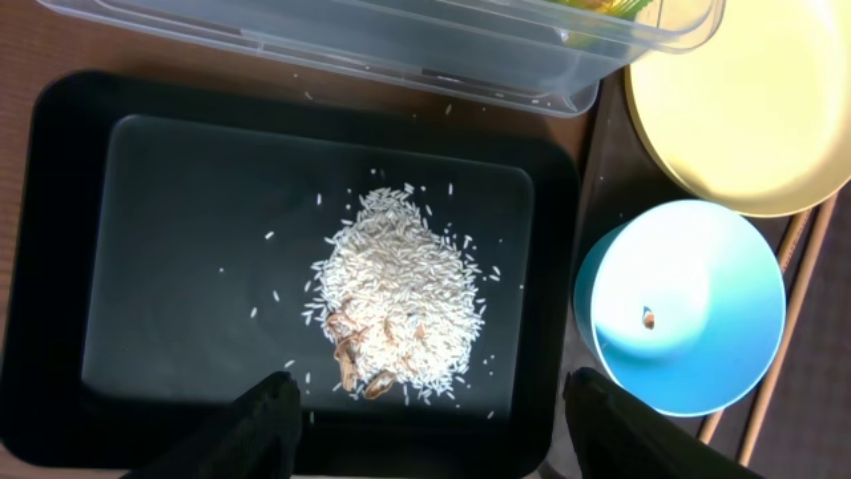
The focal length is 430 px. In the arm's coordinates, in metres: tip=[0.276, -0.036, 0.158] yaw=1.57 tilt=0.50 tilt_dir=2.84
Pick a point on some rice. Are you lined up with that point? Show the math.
Rice: pixel (396, 274)
Spot straight below the gripper: (381, 304)
Error right in the image ≈ 0.008 m
Error up in the image ≈ 0.017 m
Image right, in the arm's axes = (cos(yaw), sin(yaw)) = (cos(1.57), sin(1.57)) = (0.001, 1.000)
Image up, in the arm's axes = (-sin(yaw), cos(yaw)) = (-1.000, 0.001)
Move = error right * image right + error up * image up = 0.008 * (0.001, 1.000) + 0.017 * (-1.000, 0.001) = (-0.017, 0.008) m
Goal = tip + move = (0.276, -0.036) + (-0.017, 0.008) = (0.259, -0.028) m
Length of the move = sqrt((-0.017)^2 + 0.008^2) = 0.019 m
Lined up (within 0.02 m)? 0.019 < 0.02, so yes
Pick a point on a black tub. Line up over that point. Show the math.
Black tub: pixel (176, 170)
Spot straight below the gripper: (381, 304)
Error right in the image ≈ -0.116 m
Error up in the image ≈ 0.074 m
Image right, in the arm's axes = (cos(yaw), sin(yaw)) = (cos(1.57), sin(1.57)) = (0.001, 1.000)
Image up, in the arm's axes = (-sin(yaw), cos(yaw)) = (-1.000, 0.001)
Move = error right * image right + error up * image up = -0.116 * (0.001, 1.000) + 0.074 * (-1.000, 0.001) = (-0.074, -0.116) m
Goal = tip + move = (0.276, -0.036) + (-0.074, -0.116) = (0.202, -0.152) m
Length of the move = sqrt((-0.074)^2 + (-0.116)^2) = 0.138 m
Lined up already (within 0.02 m)? 0.138 >= 0.02, so no
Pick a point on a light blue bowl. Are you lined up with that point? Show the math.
Light blue bowl: pixel (684, 268)
Spot straight below the gripper: (381, 304)
Error right in the image ≈ 0.194 m
Error up in the image ≈ 0.022 m
Image right, in the arm's axes = (cos(yaw), sin(yaw)) = (cos(1.57), sin(1.57)) = (0.001, 1.000)
Image up, in the arm's axes = (-sin(yaw), cos(yaw)) = (-1.000, 0.001)
Move = error right * image right + error up * image up = 0.194 * (0.001, 1.000) + 0.022 * (-1.000, 0.001) = (-0.022, 0.194) m
Goal = tip + move = (0.276, -0.036) + (-0.022, 0.194) = (0.254, 0.158) m
Length of the move = sqrt((-0.022)^2 + 0.194^2) = 0.195 m
Lined up (within 0.02 m)? 0.195 >= 0.02, so no
